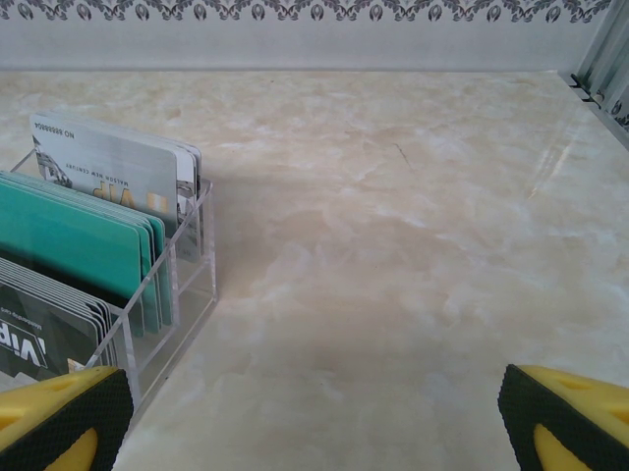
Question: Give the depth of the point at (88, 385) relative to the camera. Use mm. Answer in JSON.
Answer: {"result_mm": 80}

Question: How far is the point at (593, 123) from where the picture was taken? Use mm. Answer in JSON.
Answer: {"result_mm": 328}

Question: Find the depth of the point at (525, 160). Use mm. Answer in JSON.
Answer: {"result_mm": 292}

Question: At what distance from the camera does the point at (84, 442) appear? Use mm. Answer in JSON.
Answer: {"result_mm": 78}

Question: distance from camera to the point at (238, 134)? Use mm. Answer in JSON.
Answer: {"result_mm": 314}

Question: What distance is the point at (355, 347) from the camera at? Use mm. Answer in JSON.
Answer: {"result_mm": 189}

